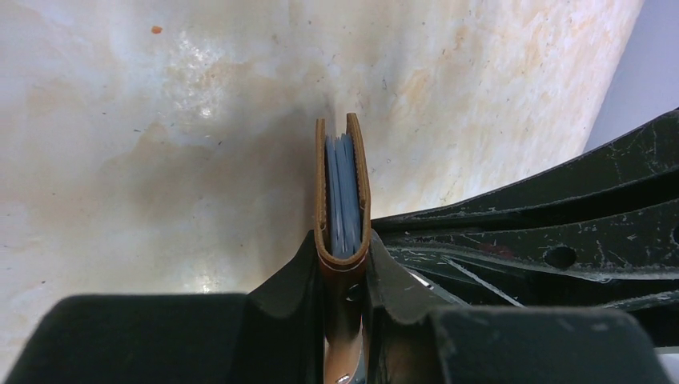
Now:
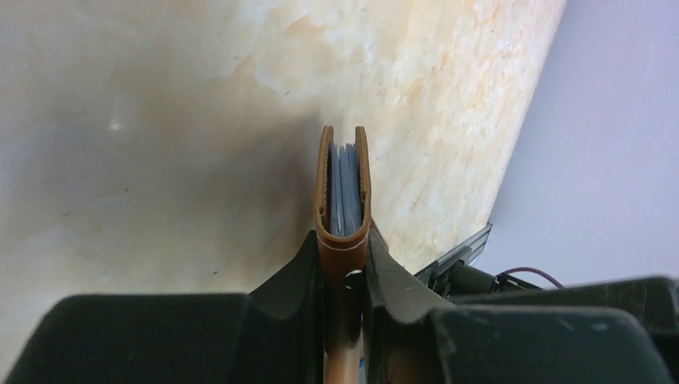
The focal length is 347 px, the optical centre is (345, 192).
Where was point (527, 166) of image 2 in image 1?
[623, 118]
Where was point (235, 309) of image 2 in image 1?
on the gripper
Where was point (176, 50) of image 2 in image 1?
[55, 147]
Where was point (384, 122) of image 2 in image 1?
[375, 131]
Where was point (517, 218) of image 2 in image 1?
hidden
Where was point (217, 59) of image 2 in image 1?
[111, 140]
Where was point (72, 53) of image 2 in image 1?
out of view
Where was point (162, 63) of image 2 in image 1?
[41, 165]
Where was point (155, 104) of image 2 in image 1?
[49, 202]
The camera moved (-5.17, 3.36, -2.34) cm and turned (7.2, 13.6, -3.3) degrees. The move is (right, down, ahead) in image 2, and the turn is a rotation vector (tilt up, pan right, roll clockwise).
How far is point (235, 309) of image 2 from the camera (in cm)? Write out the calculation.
In image 1: it moves with the camera, so can't triangulate
Depth ~ 3.3 cm
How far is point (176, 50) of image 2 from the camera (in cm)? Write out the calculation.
In image 1: (55, 147)
Lens distortion: small
Corrected for the turn = (55, 147) rotated by (-7.2, -13.6, 3.3) degrees = (-114, 161)
Parallax in x = -114 - 176 = -290 px
Pixels from centre = -114 - 345 = -459 px
Depth = (focal length * move right - pixels from centre * move ahead) / parallax = (347 * (-5.17) - (-459) * (-2.34)) / (-290) = (-1793.99 - 1074.06) / (-290) = -2868.05 / (-290) = 9.9 cm
